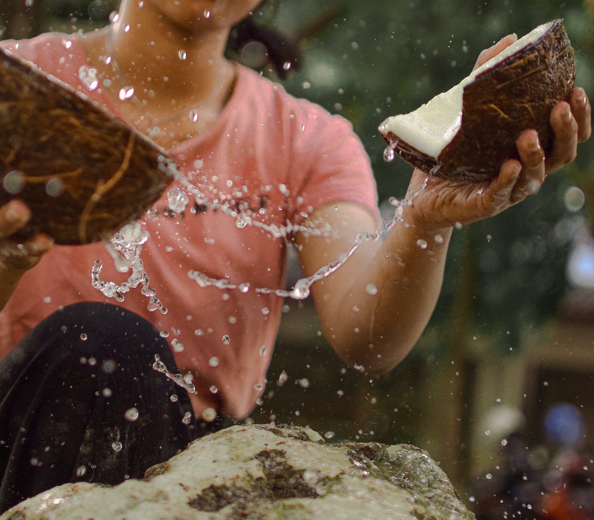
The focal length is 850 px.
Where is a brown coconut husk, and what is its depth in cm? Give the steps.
Pixel: (502, 111)
Opposite edges: (429, 173), (571, 48)
Apparent span = √((571 − 429)² + (173 − 48)²) = 189 px
Actual span ≈ 11.0 cm
Depth = focal length × actual span / apparent span = 850 × 11.0 / 189 = 49.5 cm
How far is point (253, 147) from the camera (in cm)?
72.8
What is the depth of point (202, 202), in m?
0.70
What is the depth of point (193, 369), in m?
0.68
